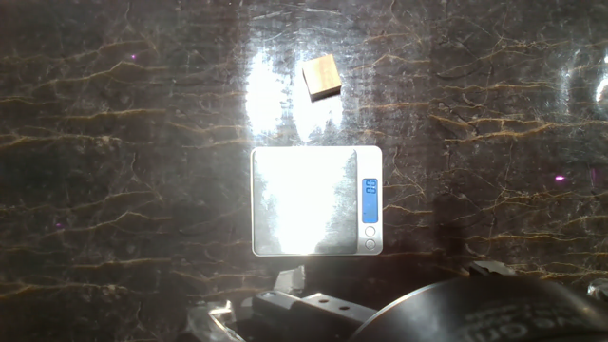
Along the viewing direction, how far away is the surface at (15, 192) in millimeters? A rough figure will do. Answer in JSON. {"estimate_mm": 425}
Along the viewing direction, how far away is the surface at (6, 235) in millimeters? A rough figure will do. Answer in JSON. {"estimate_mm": 426}
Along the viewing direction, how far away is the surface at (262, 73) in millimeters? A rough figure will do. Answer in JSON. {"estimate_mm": 421}
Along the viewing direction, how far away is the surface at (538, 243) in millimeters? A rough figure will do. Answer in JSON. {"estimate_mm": 421}
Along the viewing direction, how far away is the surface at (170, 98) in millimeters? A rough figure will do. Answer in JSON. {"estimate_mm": 422}
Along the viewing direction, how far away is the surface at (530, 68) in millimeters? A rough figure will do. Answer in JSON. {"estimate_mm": 418}
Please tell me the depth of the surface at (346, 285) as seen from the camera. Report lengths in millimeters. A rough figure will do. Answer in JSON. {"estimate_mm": 424}
